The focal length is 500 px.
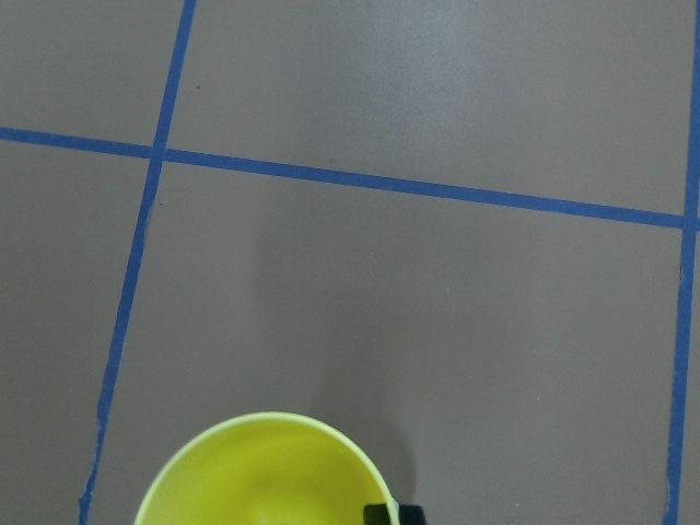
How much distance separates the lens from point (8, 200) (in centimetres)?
39.0

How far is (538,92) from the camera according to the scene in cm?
38.7

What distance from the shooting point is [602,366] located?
1.185 feet

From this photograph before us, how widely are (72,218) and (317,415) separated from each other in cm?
23.9

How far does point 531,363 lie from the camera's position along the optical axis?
36.3 centimetres

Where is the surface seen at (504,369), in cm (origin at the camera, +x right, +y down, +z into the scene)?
(11.1, 7.8, 36.3)

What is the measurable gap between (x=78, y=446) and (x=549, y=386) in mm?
343

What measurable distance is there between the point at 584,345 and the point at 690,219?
12.4 cm

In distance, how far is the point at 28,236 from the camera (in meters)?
0.386

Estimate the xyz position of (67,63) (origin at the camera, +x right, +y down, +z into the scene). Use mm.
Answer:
(-226, -157, 402)

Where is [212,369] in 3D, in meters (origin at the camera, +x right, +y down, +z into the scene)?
(-0.101, 0.080, 0.369)

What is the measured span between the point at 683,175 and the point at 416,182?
0.653 ft

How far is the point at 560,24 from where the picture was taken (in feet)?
1.289

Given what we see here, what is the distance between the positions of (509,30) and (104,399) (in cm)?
41.6

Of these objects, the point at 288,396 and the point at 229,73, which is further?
the point at 229,73

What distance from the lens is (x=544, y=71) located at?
1.275 feet

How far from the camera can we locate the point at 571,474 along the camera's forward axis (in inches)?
13.91

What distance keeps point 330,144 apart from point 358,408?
19.8 centimetres

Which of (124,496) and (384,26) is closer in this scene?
(124,496)

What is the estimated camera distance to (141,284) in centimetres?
37.9
